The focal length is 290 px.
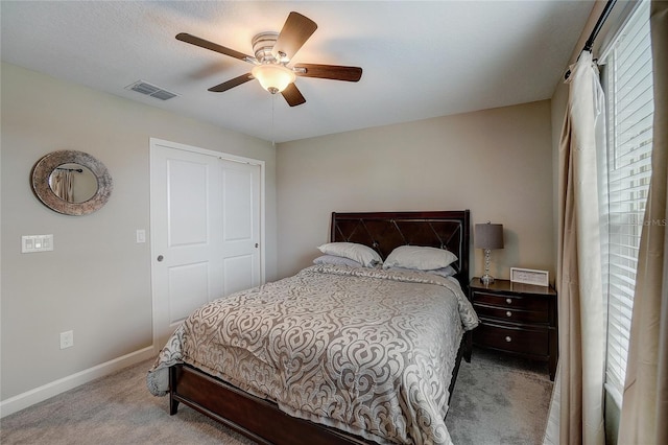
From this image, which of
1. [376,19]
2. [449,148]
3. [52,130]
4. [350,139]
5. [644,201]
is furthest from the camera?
[350,139]

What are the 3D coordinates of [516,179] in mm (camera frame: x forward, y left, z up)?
(2955, -1861, 443)

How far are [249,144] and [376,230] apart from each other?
2133 millimetres

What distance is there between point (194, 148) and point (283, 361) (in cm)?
276

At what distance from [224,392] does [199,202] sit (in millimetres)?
2297

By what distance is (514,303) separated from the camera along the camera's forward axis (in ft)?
8.38

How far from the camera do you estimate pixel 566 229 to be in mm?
1574

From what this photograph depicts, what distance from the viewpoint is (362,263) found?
10.5ft

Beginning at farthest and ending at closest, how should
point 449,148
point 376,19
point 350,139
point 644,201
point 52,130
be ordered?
point 350,139
point 449,148
point 52,130
point 376,19
point 644,201

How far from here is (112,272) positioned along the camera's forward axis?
2686 mm

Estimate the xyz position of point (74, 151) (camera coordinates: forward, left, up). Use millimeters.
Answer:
(2414, 2165, 588)

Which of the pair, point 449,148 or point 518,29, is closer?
point 518,29

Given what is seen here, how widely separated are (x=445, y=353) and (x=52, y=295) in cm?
299

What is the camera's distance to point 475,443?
173 centimetres

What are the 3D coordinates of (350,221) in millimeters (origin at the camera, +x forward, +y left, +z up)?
(3801, -213, 7)

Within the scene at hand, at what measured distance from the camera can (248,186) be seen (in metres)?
4.07

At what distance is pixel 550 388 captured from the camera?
2285mm

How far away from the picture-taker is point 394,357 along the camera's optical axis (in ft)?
4.36

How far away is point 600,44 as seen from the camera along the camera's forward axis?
150cm

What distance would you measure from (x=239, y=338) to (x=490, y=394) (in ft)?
6.33

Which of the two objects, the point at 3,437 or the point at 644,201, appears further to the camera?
the point at 3,437

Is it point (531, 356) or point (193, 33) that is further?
point (531, 356)

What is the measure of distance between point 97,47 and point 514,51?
286cm
